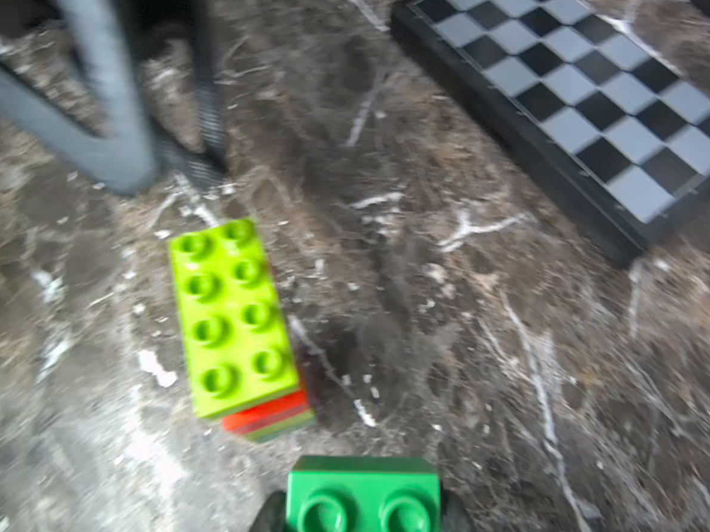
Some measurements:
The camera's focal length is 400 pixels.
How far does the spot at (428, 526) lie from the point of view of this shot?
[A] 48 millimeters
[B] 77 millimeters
B

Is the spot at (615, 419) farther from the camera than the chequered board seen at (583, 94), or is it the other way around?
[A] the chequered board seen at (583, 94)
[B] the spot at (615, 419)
A

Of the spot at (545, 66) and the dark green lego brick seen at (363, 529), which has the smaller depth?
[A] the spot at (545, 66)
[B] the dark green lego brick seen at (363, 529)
B

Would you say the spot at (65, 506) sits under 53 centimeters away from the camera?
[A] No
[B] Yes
B

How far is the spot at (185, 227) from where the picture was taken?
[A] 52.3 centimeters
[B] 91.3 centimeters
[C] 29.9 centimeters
C

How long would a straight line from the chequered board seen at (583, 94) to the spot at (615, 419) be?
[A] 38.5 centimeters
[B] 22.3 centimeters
B

